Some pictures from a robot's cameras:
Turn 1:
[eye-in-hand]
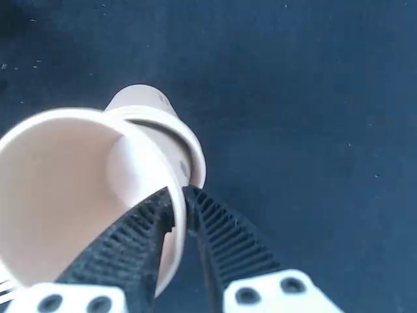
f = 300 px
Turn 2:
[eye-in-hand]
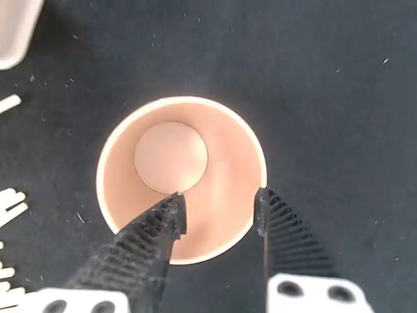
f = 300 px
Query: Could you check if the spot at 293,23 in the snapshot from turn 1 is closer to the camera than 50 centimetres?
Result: Yes.
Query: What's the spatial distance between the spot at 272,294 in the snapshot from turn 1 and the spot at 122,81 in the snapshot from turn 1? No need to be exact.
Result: 21 centimetres.
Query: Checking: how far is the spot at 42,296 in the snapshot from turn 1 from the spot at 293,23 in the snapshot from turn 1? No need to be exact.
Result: 27 centimetres.
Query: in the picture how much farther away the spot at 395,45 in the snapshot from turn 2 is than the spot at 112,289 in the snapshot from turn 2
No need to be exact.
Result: 18 centimetres.
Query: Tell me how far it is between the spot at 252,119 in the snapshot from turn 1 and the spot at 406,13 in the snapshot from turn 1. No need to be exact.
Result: 19 centimetres.
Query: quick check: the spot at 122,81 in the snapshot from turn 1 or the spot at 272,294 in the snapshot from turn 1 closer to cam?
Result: The spot at 272,294 in the snapshot from turn 1.
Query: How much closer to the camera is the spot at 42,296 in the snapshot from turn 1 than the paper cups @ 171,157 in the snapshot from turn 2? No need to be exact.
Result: 15 centimetres.
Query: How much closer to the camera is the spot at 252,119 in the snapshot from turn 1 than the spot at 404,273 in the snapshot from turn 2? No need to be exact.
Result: 4 centimetres.
